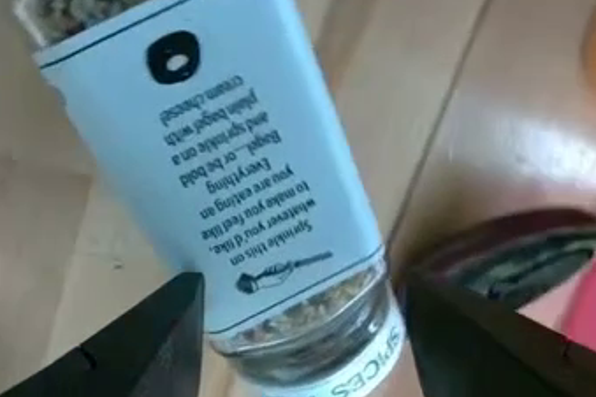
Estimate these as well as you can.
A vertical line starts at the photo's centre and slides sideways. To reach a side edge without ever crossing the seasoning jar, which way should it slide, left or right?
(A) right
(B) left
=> A
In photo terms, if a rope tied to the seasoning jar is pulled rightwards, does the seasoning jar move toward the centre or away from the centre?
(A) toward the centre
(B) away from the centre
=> A
